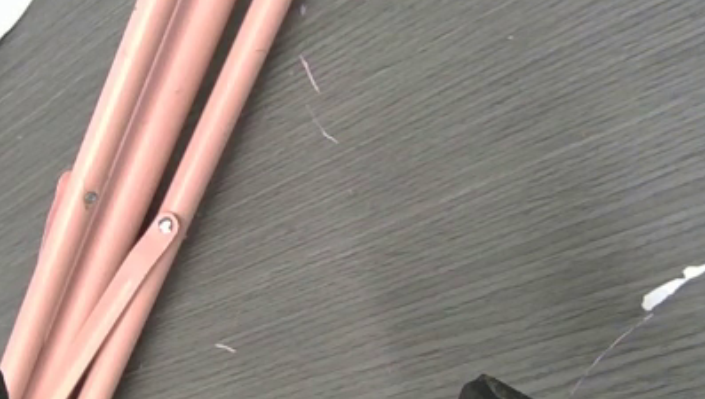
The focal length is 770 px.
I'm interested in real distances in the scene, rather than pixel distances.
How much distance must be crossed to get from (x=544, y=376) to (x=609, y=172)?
0.068m

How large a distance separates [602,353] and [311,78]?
0.143 meters

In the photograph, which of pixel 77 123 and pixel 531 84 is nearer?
pixel 531 84

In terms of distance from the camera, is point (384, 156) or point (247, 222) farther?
point (247, 222)

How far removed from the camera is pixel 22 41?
373 mm

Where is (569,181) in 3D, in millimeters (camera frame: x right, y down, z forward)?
(68, -5, 259)

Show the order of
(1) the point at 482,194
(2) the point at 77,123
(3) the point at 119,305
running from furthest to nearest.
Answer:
(2) the point at 77,123 > (3) the point at 119,305 > (1) the point at 482,194

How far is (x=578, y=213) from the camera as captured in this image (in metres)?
0.256

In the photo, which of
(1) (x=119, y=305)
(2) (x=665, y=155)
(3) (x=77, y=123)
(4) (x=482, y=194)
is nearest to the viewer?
(2) (x=665, y=155)

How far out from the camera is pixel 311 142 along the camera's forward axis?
30.0cm

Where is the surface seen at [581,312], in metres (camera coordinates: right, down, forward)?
(0.072, 0.037, 0.253)

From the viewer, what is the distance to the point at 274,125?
307mm

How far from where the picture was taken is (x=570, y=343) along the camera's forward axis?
0.253m

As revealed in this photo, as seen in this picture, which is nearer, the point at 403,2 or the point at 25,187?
the point at 403,2

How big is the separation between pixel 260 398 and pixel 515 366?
0.103 meters

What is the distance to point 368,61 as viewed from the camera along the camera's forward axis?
0.292 meters

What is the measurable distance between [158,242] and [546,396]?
150mm

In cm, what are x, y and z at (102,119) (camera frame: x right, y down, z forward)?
(-9.2, -2.9, 27.8)

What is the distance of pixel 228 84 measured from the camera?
0.946ft

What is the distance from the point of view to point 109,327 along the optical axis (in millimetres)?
296

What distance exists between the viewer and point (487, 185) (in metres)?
0.270

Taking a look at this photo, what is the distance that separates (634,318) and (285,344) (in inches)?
4.95
